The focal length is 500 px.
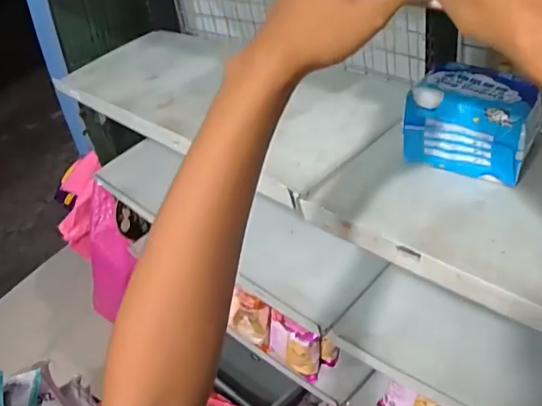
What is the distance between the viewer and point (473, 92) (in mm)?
573

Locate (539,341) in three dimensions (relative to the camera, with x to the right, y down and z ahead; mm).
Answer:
(412, 217, 669)

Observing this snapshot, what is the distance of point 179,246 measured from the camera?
305 mm

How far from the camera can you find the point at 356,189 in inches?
24.71

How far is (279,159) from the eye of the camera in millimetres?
689

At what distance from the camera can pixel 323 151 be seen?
0.696 meters

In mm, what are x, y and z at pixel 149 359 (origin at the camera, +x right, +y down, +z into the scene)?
(-78, 94, 290)

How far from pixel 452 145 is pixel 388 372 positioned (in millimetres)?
392

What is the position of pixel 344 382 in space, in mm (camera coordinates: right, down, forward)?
(158, 405, 1063)

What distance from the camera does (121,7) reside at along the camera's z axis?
128.9 cm

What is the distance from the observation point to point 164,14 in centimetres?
132.3

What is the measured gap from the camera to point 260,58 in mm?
315

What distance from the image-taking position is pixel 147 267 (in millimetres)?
310
